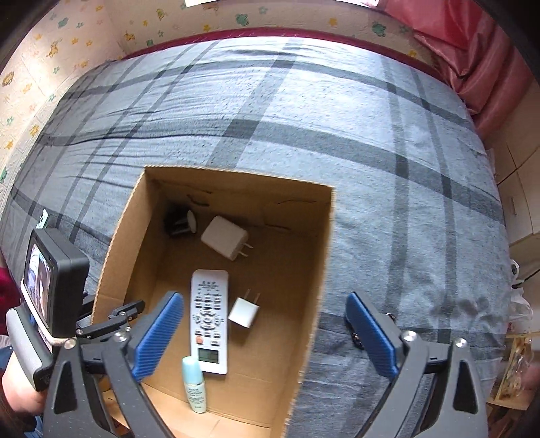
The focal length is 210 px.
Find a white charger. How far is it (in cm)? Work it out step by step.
Position in the image: (225, 238)
Opposite edges: (220, 253), (236, 225)
Size in pixels = sqrt((236 - 220)^2 + (253 - 225)^2) = 32 px
Physical size: about 4.1 cm
Depth = focal length * physical size / size in pixels = 210 * 4.1 / 32 = 26.9 cm
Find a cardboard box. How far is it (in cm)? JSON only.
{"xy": [286, 216], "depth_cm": 24.5}
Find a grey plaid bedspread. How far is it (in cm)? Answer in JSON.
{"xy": [346, 117], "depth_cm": 35.3}
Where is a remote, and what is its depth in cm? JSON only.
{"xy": [209, 285], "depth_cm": 24.2}
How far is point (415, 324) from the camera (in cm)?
22.0
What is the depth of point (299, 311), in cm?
24.5
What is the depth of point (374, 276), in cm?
25.3
